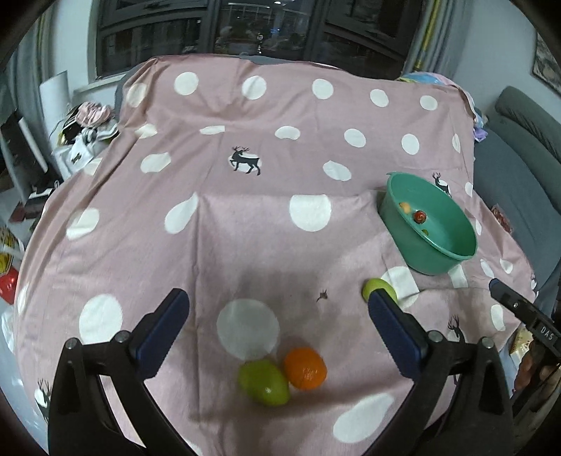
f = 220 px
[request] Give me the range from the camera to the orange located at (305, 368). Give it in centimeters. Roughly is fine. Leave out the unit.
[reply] 16
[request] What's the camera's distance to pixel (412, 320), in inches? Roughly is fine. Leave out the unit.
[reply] 3
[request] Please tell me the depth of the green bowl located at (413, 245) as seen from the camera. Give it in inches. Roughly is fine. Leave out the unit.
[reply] 10
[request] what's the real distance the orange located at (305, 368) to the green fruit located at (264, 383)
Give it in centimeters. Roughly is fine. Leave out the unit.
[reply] 4
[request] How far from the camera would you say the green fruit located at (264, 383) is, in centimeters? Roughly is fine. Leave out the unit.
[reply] 14
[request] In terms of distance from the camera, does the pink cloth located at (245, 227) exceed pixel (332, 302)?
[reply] Yes.
